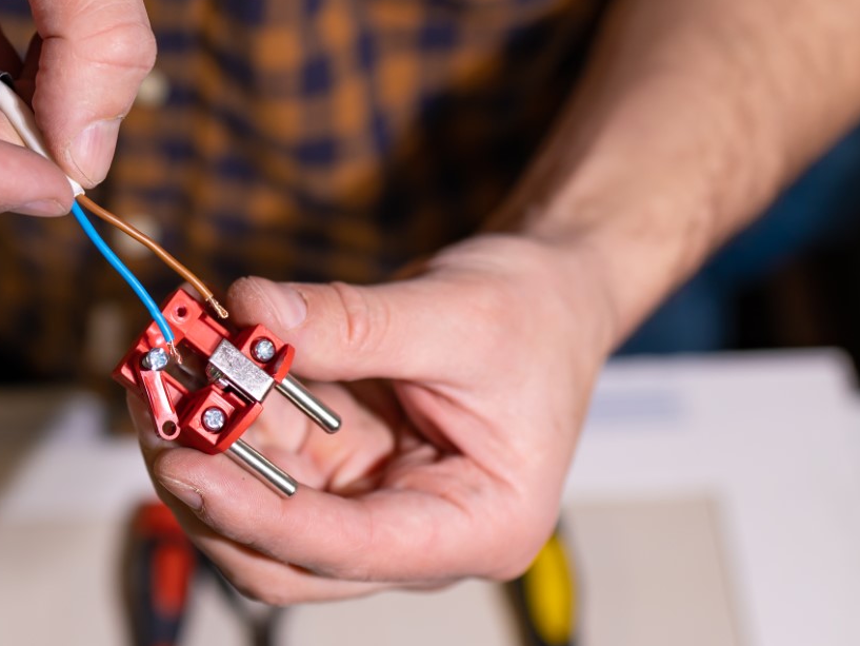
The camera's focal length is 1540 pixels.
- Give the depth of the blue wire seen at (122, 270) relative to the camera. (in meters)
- 0.322 m.
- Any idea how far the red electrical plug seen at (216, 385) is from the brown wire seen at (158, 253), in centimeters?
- 3.5 cm.
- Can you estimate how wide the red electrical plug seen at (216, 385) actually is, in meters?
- 0.028 m.
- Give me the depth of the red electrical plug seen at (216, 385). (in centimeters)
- 31.6 cm.
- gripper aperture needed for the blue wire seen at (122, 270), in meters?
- 0.002 m.
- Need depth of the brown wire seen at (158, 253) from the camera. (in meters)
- 0.333 m.
